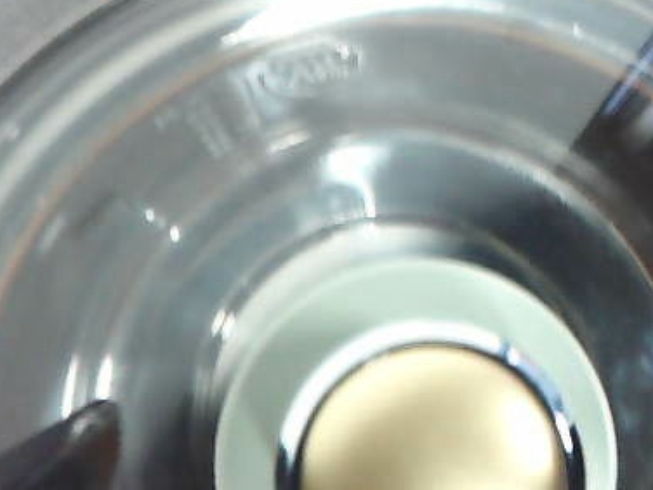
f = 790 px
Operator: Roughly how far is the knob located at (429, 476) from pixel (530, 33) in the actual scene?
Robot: 4.9 in
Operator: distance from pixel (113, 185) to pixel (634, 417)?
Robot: 6.8 in
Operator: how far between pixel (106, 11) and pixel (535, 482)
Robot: 5.4 in
